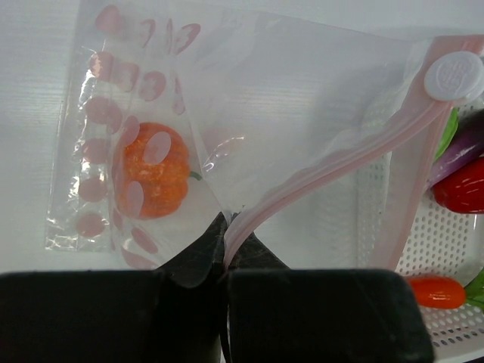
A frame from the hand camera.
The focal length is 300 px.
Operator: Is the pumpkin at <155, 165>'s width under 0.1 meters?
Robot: Yes.
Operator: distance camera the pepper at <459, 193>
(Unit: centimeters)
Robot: 34.9 centimeters.
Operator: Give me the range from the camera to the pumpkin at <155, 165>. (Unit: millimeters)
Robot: 290 millimeters.
